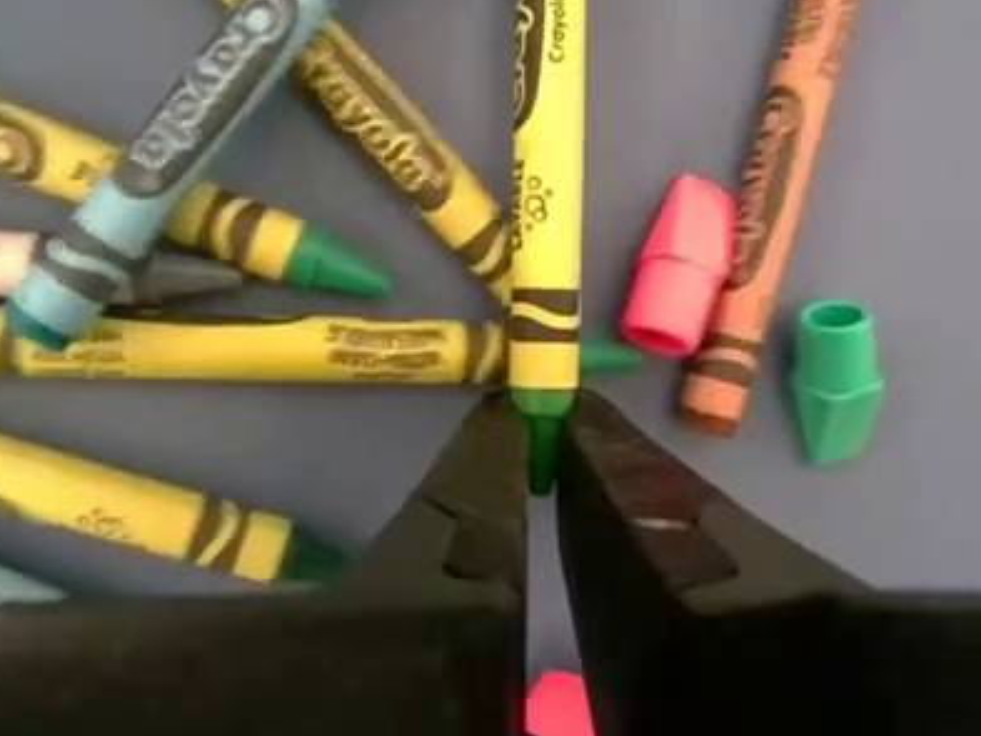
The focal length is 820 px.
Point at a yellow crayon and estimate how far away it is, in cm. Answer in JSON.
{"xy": [550, 138], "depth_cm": 9.6}
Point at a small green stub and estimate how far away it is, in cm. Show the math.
Pixel: (829, 375)
Endpoints: (837, 300), (837, 462)
Apparent size = 462 - 300 = 162 px
Physical size ≈ 2.4 cm
Distance = focal length × physical size / apparent size = 820 × 2.4 / 162 = 12.1 cm
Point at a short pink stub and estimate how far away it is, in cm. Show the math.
Pixel: (680, 265)
Endpoints: (650, 353), (715, 182)
Apparent size = √((715 - 650)² + (353 - 182)²) = 183 px
Physical size ≈ 2.5 cm
Distance = focal length × physical size / apparent size = 820 × 2.5 / 183 = 11.2 cm
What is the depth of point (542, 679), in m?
0.111
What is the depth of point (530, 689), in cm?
11.6
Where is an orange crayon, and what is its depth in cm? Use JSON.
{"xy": [785, 148], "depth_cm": 11.0}
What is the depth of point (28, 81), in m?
0.102
